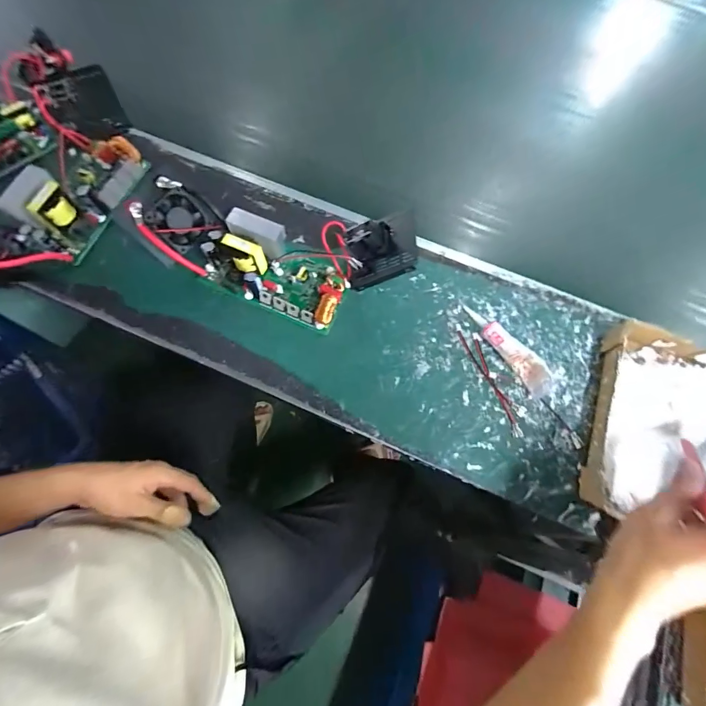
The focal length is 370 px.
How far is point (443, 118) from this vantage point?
116.3cm

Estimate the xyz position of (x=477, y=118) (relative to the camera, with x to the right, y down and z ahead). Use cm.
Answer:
(38.0, -71.5, 112.9)

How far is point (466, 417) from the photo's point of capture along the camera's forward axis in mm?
446

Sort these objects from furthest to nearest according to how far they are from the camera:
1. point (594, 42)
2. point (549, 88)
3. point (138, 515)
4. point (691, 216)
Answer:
point (691, 216) > point (549, 88) > point (594, 42) > point (138, 515)

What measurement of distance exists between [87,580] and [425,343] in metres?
0.416

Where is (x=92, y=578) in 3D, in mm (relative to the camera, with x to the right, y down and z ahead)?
(-230, 199, 328)

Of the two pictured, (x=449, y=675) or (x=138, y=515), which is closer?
(x=138, y=515)

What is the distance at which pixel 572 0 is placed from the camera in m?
0.888

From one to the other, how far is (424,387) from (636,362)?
0.280m

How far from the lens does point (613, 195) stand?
49.80 inches

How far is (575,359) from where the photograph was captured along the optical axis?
47.8 cm

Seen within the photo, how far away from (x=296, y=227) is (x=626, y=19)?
0.990 metres

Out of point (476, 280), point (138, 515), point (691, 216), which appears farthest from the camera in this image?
point (691, 216)

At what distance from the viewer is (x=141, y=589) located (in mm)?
349

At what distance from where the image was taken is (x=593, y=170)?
3.939ft

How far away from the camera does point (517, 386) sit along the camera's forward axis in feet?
1.510

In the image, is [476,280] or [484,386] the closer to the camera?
[484,386]

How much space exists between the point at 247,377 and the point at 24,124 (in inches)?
21.00

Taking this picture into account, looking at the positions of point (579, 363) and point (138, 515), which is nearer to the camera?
point (138, 515)

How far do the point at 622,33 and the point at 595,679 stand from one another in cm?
127.1

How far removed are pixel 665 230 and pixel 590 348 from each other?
3.749ft

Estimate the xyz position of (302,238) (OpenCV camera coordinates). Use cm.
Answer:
(-7.1, -16.1, 52.2)

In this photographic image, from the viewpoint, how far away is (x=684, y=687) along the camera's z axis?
36.5 cm
